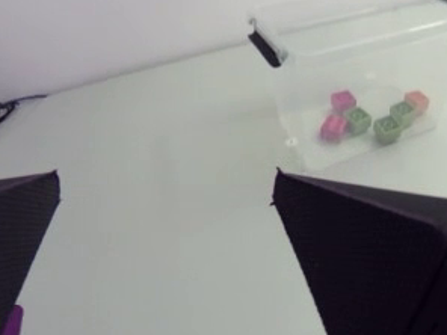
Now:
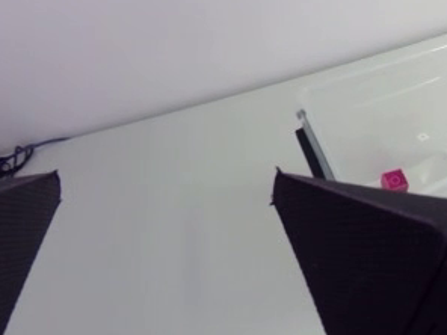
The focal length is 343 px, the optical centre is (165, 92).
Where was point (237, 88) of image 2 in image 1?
[203, 48]
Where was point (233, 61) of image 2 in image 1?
[199, 22]
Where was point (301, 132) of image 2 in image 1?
[254, 35]
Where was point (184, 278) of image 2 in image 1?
[156, 182]
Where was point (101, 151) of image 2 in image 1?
[79, 100]
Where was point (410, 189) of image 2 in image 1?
[359, 109]
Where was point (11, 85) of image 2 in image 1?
[0, 39]
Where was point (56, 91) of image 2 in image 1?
[41, 45]
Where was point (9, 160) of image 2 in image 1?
out of view
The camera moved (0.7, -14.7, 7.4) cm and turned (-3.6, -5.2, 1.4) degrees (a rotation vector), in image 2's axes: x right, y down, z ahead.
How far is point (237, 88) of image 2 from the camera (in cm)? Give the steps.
In image 1: (203, 48)
Lens distortion: small
Without the rotation = (203, 48) rotated by (3.6, 5.2, -1.4) degrees = (234, 24)
Parallax in y = 24 - 88 = -64 px
Pixels from centre = 24 - 92 = -68 px
Depth = (focal length · move down - pixels from centre · move ahead) / parallax = (343 · (-14.7) - (-68) · 7.4) / (-64) = (-5042.1 - (-503.2)) / (-64) = -4538.9 / (-64) = 70.9 cm
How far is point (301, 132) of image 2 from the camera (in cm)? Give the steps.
In image 1: (254, 35)
Lens distortion: too large to triangulate
Estimated depth ≈ 33.6 cm
